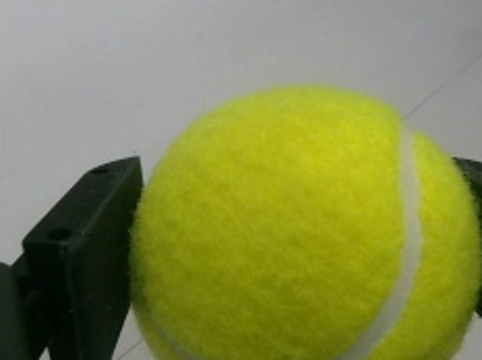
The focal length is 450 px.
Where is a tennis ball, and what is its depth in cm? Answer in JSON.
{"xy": [305, 234], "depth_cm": 7.1}
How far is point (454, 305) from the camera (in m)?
0.078
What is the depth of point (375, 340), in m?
0.072
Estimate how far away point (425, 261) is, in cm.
7.4
